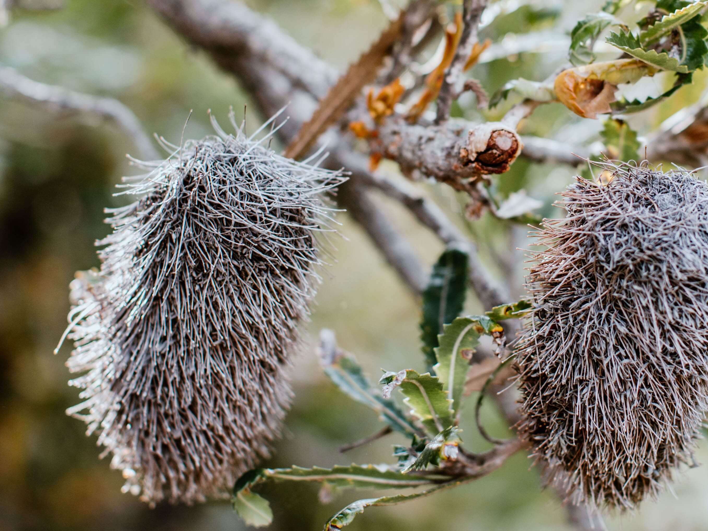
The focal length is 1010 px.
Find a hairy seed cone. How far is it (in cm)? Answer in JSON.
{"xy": [197, 315], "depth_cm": 26.8}
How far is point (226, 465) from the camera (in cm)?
28.0
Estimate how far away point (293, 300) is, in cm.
28.1
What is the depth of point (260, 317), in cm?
27.4
